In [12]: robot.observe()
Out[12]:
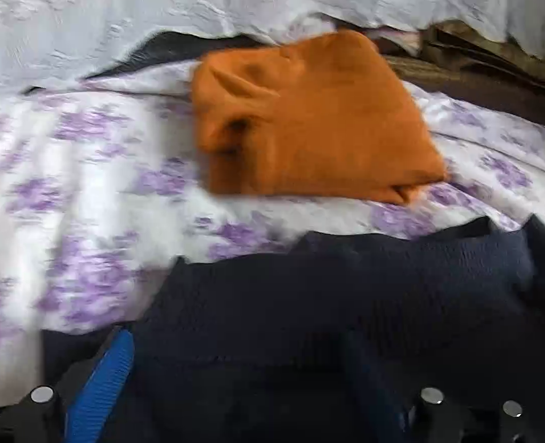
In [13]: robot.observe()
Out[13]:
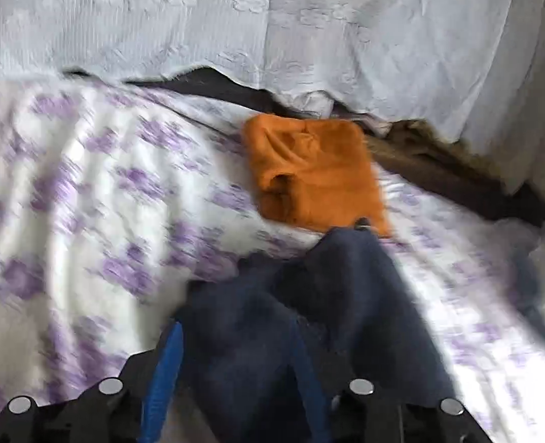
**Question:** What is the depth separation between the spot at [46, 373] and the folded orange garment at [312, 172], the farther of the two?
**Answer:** Approximately 24.2 cm.

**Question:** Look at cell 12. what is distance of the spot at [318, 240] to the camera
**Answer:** The depth is 14.8 cm.

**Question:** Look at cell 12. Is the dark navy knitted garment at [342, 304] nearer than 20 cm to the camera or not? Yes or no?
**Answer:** yes

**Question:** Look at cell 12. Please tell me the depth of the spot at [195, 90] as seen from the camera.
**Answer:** 23.0 cm or so.

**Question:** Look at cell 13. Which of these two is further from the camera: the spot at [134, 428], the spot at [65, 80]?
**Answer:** The spot at [65, 80].

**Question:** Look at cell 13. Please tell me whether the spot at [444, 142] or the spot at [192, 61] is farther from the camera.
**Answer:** I'd go with the spot at [444, 142].

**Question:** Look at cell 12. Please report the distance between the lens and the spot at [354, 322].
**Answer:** Around 11.7 cm.

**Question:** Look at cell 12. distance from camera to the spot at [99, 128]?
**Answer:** It's 23.4 cm away.

